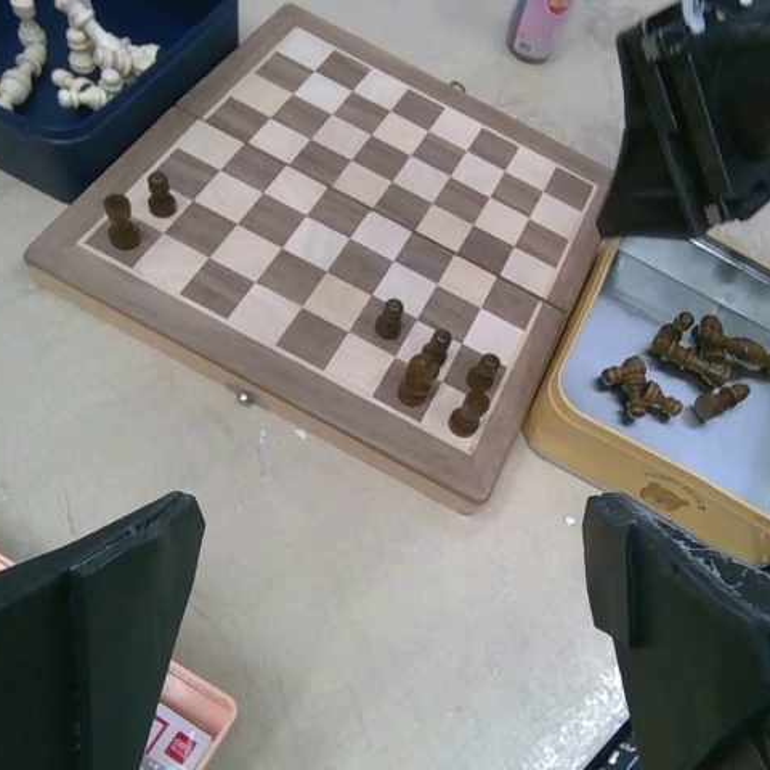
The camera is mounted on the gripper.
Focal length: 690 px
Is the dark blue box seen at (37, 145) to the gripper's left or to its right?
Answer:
Left.
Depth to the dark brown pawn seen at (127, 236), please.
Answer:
~0.383 m.
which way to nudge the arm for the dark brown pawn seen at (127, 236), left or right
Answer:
Left.
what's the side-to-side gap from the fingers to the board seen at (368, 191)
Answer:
Left 0.037 m.
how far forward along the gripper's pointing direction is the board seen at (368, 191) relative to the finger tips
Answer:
~0.318 m.
